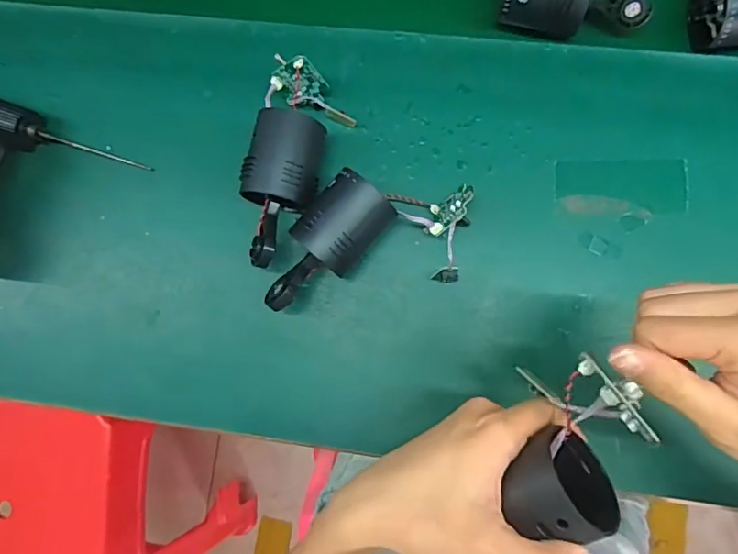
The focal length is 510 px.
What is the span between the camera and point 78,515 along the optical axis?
677 mm

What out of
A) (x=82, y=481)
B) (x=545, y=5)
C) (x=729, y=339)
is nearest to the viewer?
(x=729, y=339)

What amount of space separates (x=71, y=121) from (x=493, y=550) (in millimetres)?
458

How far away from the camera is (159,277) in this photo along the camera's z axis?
16.88 inches

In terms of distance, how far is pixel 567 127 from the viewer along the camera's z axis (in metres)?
0.412

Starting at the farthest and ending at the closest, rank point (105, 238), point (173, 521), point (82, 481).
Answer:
point (173, 521)
point (82, 481)
point (105, 238)

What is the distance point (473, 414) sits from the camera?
277 millimetres

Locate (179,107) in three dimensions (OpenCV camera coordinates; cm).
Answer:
(-16.6, -14.8, 45.1)

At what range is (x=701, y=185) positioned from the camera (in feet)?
1.299

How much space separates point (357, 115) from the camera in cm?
43.1

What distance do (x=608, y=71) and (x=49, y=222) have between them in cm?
48.1

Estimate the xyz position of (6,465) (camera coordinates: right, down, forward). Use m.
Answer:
(-0.493, 0.257, 0.717)

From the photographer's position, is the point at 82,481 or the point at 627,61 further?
the point at 82,481

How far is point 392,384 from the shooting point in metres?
0.408

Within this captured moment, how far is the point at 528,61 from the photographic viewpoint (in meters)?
0.420

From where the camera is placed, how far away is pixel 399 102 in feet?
1.418

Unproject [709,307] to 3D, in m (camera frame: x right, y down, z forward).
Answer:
(0.151, 0.014, 0.226)

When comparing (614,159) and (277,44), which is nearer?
(614,159)

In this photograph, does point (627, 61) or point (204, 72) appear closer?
point (627, 61)

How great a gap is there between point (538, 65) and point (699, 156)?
14.6 cm

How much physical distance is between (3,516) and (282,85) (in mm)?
695

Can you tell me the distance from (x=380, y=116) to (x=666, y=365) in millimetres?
299

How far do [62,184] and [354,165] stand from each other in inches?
9.77
